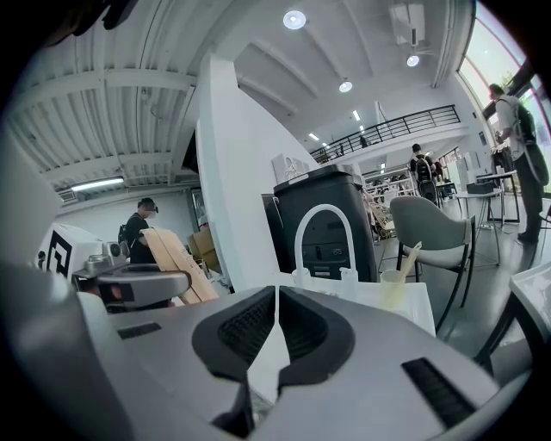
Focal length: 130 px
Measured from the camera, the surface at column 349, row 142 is 183.1 inches away.
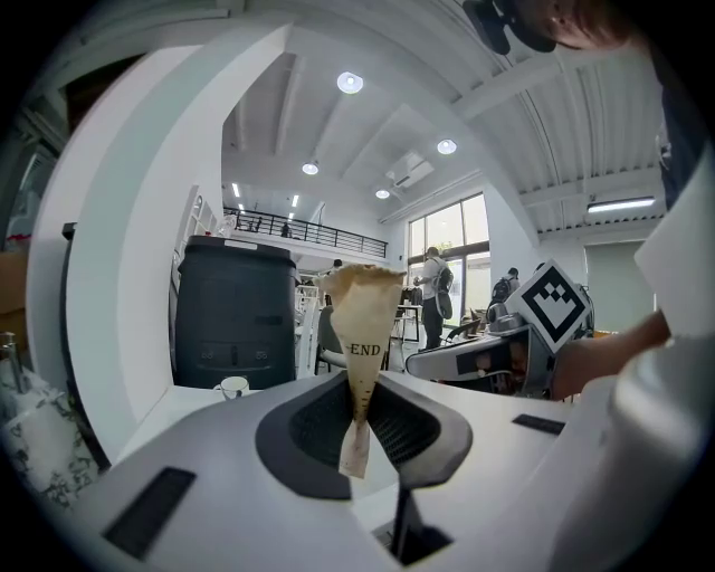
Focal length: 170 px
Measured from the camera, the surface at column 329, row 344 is 36.6 inches away.
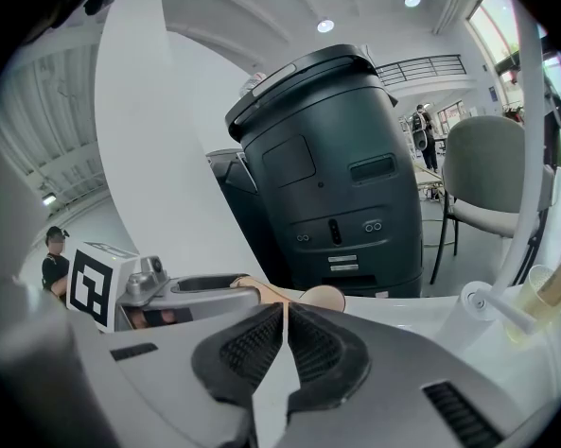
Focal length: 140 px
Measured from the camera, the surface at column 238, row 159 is 30.7 inches away.
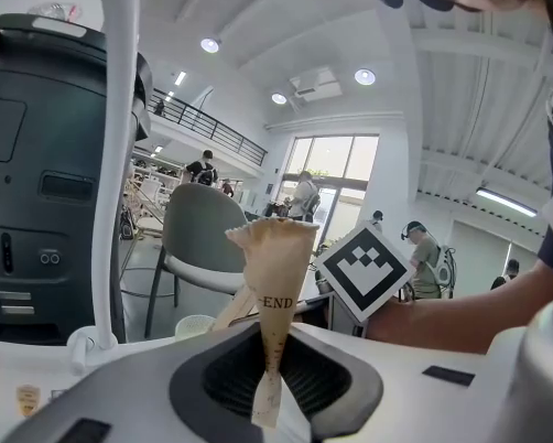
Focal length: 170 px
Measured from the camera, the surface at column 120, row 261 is 43.1 inches away.
